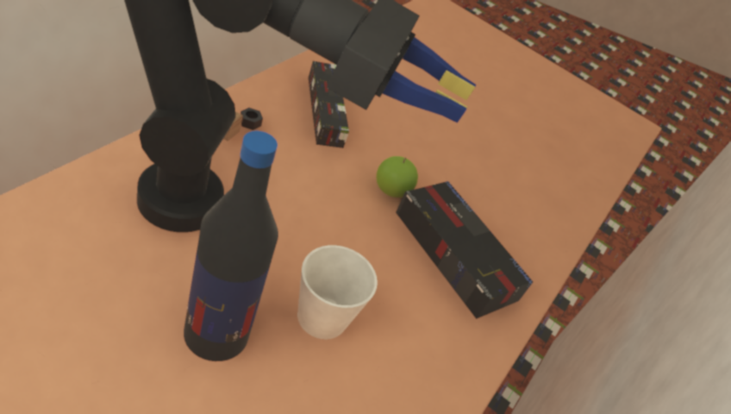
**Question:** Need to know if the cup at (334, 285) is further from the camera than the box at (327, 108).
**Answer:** no

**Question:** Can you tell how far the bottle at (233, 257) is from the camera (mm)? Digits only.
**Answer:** 610

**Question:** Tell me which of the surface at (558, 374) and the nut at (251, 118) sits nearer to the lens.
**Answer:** nut at (251, 118)

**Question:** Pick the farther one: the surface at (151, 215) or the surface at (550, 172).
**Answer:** surface at (550, 172)

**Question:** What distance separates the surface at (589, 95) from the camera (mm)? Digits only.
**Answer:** 1446

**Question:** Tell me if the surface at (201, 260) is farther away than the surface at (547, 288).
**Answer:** no

